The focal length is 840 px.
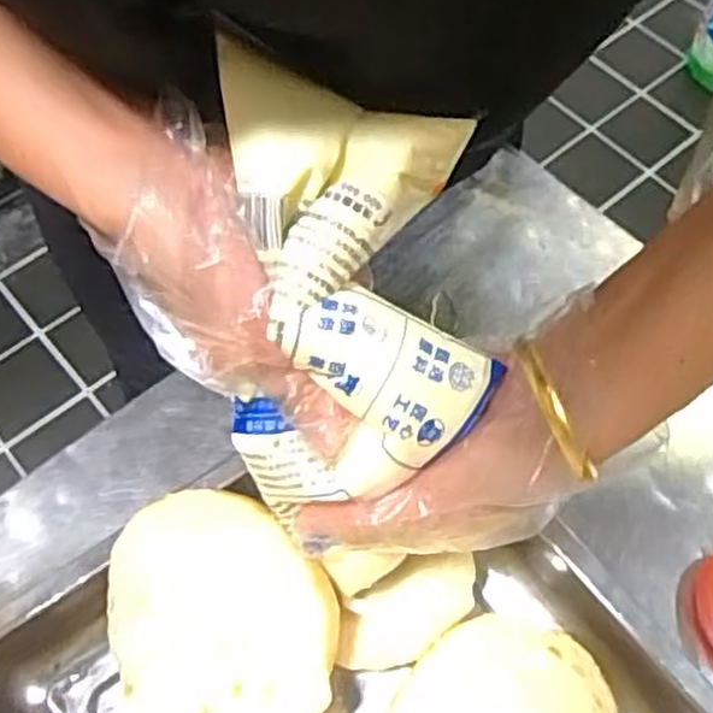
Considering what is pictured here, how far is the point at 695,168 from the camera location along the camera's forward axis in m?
1.316

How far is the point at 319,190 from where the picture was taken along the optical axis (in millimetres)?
309

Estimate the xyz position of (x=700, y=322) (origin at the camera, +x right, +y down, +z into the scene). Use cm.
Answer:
(12.2, -1.2, 28.6)

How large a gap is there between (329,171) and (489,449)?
116mm

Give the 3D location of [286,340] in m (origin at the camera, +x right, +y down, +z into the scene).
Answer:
(-0.023, -0.005, 0.296)

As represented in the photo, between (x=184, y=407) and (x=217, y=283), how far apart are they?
0.175m

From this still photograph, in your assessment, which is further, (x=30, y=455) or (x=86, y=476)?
(x=30, y=455)

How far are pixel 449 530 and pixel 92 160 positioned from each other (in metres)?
0.190

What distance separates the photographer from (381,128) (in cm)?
31.2

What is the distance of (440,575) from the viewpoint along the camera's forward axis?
0.385 metres

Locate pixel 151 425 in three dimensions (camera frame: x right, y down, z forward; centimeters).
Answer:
(-10.8, 3.9, 46.4)

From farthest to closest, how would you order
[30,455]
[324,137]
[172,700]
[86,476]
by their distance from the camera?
[30,455] > [86,476] > [172,700] > [324,137]

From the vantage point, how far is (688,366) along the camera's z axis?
0.955 ft

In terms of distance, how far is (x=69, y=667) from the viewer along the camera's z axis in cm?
39.1

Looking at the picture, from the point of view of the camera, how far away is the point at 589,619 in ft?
1.232

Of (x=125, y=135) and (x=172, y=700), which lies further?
(x=172, y=700)

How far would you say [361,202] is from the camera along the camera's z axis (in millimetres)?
305

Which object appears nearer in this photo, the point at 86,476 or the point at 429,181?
the point at 429,181

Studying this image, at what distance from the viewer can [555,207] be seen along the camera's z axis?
1.714ft

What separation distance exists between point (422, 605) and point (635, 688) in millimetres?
102

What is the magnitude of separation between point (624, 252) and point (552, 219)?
49mm

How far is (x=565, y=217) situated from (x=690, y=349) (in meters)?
0.246

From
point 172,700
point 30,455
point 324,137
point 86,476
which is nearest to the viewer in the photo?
point 324,137
